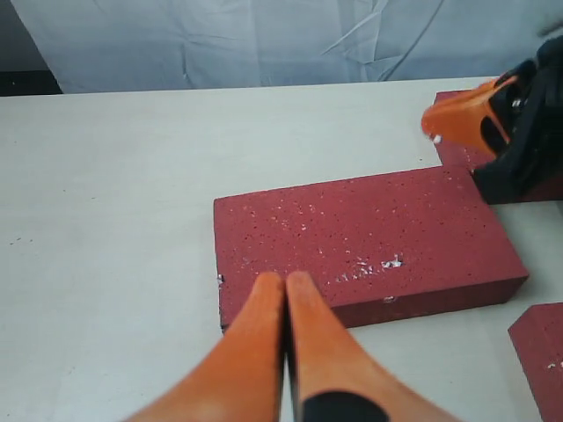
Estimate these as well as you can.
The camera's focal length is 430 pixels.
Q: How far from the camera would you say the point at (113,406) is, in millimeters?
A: The point at (113,406) sits about 333 mm away.
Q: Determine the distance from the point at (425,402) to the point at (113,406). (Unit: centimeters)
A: Around 33.6 cm.
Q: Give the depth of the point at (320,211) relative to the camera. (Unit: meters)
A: Its depth is about 0.376 m.
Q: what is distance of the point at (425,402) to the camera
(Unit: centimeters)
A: Somewhere near 6.2 cm.
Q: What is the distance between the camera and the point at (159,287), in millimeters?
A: The depth is 394 mm.
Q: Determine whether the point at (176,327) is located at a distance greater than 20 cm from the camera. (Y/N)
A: Y.
